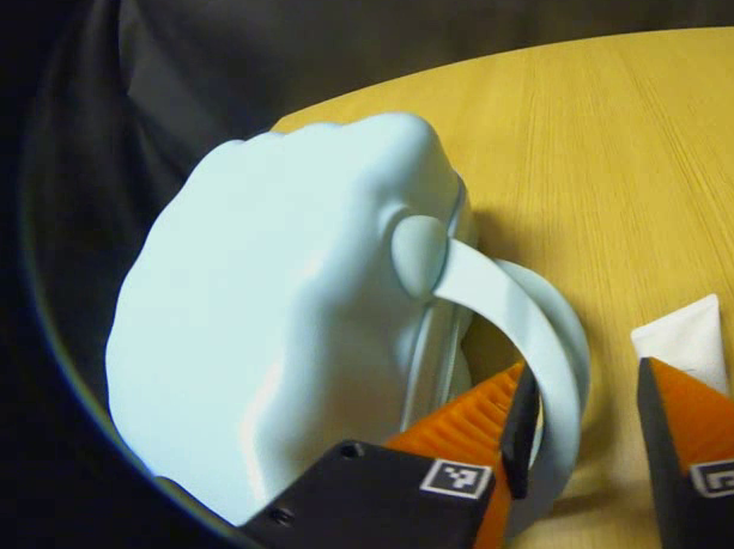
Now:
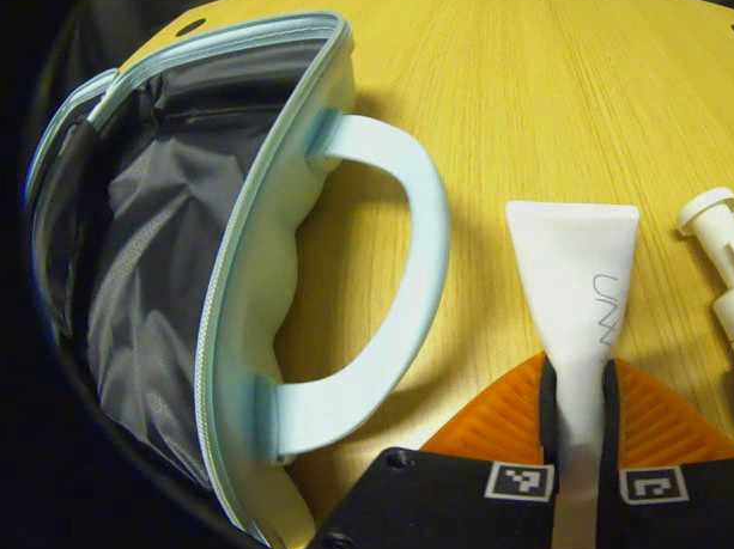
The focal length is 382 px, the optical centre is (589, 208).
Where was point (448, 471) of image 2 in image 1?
on the gripper
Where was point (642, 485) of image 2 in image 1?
on the gripper
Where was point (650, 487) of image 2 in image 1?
on the gripper
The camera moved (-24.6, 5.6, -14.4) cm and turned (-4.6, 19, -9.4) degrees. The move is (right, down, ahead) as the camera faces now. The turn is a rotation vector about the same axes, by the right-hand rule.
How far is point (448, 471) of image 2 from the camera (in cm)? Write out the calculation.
Match in image 1: it moves with the camera, so can't triangulate
Depth ≈ 6.2 cm
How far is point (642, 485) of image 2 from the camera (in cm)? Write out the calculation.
Match in image 1: it moves with the camera, so can't triangulate
Depth ≈ 6.1 cm
